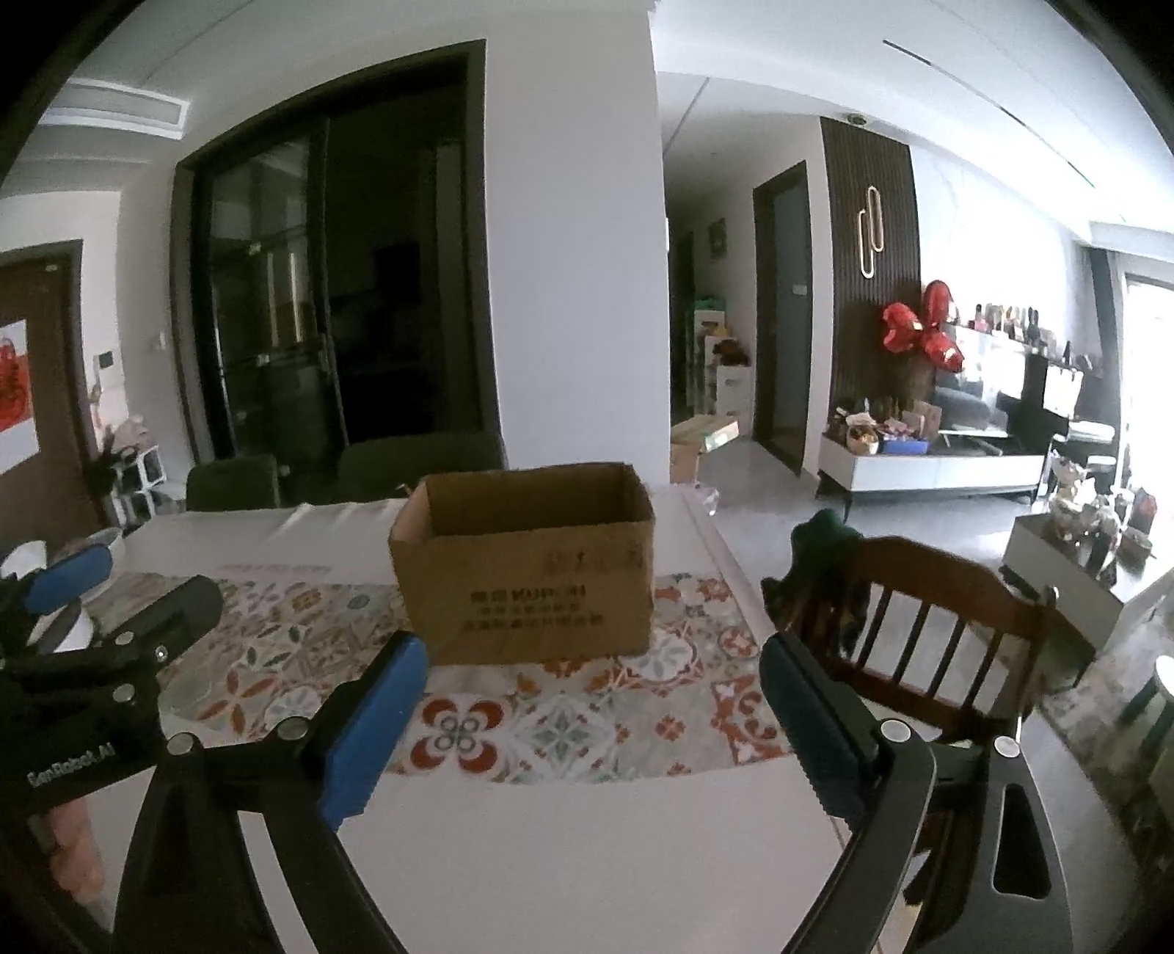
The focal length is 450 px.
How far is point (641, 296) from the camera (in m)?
1.400
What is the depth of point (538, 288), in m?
1.370
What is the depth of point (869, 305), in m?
2.063
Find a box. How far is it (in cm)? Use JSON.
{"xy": [525, 562], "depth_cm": 37.6}
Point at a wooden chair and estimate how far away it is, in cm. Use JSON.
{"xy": [932, 570], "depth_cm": 43.2}
